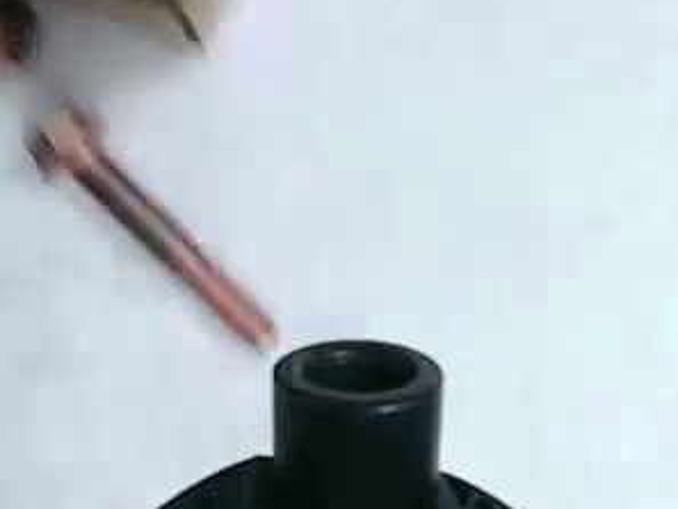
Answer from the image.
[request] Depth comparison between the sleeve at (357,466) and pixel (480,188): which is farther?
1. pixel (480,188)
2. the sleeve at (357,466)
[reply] 1
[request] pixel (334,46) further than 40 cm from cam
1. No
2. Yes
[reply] 1
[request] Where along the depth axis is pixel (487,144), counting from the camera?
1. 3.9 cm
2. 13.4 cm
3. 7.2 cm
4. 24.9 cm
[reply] 4
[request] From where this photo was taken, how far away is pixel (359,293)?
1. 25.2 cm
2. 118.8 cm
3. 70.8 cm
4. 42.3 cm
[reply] 1
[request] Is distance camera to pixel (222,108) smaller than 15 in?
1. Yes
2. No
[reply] 1
